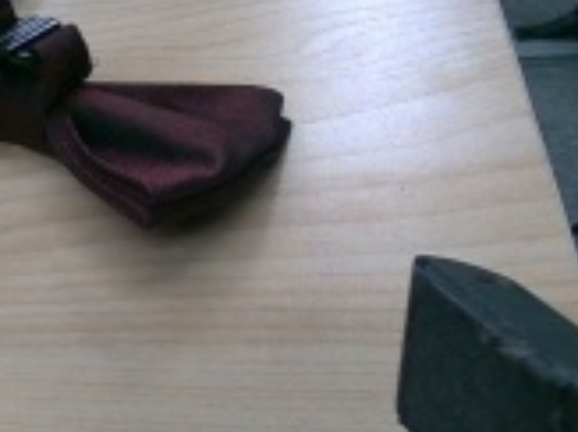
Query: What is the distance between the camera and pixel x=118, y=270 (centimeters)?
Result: I'd estimate 16.7 centimetres.
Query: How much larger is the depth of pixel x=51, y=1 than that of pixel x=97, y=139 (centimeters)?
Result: That's about 7.1 centimetres.
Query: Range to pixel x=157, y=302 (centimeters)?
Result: It's about 16.0 centimetres away.
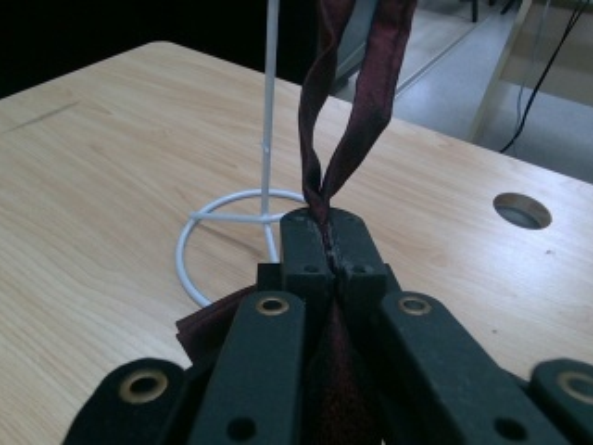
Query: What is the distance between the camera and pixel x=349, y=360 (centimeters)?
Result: I'd estimate 7.7 centimetres.
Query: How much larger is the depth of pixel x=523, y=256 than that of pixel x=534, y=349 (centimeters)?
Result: That's about 6.1 centimetres.
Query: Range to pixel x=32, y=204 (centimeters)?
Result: It's about 33.5 centimetres away.
